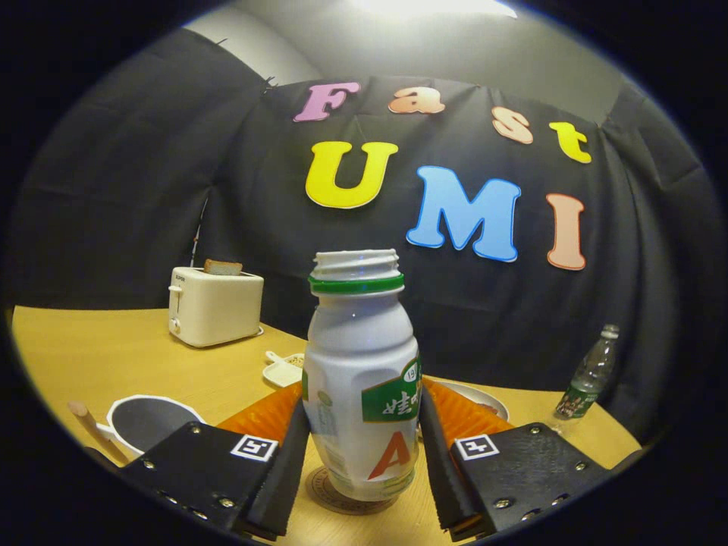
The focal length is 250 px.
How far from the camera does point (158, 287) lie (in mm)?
827

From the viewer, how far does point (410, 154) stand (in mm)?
792

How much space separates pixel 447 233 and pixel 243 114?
144.3 cm

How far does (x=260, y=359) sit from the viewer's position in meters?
0.442

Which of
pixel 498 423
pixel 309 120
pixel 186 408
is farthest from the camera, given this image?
pixel 309 120

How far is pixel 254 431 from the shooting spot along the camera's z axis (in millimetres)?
75

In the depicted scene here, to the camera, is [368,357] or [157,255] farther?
[157,255]

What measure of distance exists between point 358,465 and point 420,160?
3.010ft

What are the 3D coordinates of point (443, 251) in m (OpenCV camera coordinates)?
(0.242, -0.078, 0.734)

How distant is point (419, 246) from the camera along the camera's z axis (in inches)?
29.80

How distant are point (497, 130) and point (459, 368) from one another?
3.286 feet

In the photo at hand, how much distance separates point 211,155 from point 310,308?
1.079m

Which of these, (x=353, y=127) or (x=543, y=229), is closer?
(x=543, y=229)

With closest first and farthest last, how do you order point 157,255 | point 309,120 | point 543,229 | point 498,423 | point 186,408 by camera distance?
point 498,423, point 186,408, point 543,229, point 157,255, point 309,120

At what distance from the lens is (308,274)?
0.864 meters

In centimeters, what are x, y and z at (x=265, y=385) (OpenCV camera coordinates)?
(-16.0, 20.7, 34.1)

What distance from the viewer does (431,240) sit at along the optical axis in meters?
0.746

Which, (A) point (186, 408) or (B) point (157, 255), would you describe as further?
(B) point (157, 255)

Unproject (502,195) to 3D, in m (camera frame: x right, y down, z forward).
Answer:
(0.450, -0.297, 0.688)

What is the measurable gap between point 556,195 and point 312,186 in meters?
0.911

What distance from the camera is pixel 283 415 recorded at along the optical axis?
0.303 ft

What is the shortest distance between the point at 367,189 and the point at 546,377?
97.0 centimetres

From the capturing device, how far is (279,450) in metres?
0.063
